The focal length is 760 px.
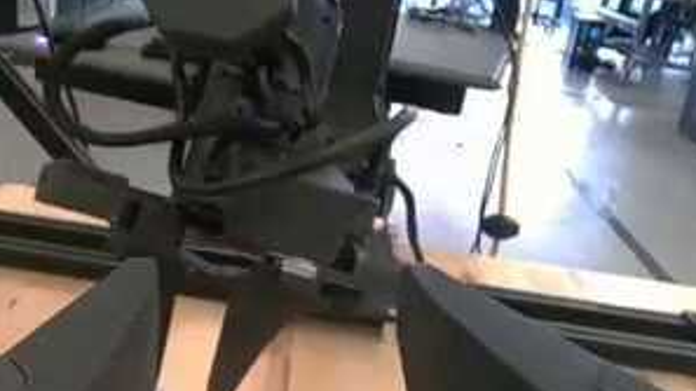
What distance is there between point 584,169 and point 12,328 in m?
4.080

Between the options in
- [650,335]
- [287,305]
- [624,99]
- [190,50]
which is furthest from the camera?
[624,99]

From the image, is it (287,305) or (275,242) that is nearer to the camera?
(275,242)

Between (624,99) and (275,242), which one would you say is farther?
(624,99)

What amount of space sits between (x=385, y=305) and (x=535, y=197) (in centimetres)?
322.1

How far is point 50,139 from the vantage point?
59.5cm

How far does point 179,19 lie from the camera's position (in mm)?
274

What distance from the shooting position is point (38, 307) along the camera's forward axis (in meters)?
0.582

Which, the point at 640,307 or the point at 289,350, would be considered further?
the point at 640,307

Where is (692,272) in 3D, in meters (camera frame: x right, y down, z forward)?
(1.297, 0.298, 3.185)

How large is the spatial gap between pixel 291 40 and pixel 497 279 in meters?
0.521

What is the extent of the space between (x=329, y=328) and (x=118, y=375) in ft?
1.877

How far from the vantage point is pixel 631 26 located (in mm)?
5644

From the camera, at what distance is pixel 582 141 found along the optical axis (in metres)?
4.868

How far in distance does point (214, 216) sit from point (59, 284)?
360 mm

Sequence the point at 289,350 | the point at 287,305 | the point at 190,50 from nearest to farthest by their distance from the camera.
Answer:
the point at 190,50 → the point at 287,305 → the point at 289,350

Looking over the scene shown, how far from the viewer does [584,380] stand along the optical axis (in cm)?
7.6

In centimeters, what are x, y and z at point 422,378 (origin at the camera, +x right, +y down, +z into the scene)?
(0.9, 2.3, 10.0)

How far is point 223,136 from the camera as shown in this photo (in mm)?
311

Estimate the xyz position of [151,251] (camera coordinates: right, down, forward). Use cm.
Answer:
(-8.9, 2.5, 33.1)

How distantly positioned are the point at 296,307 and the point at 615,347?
0.399 meters

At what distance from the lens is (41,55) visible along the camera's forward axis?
3.752 feet

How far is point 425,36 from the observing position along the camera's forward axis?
51.18 inches
